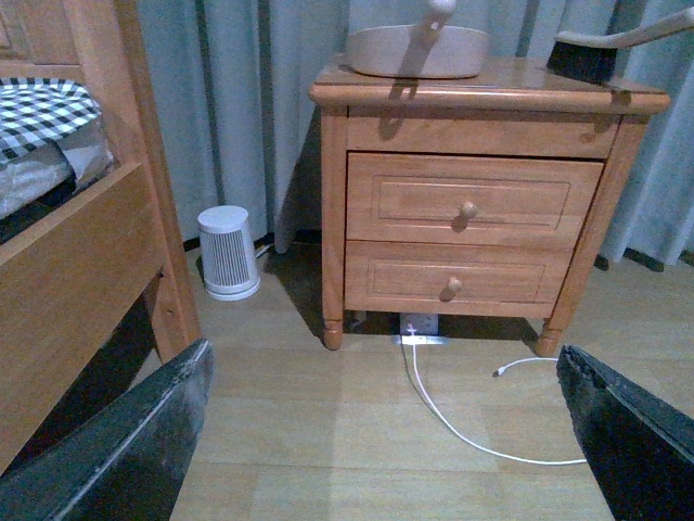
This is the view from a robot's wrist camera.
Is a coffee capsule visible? no
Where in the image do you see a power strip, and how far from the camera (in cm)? (418, 327), 88.9 cm
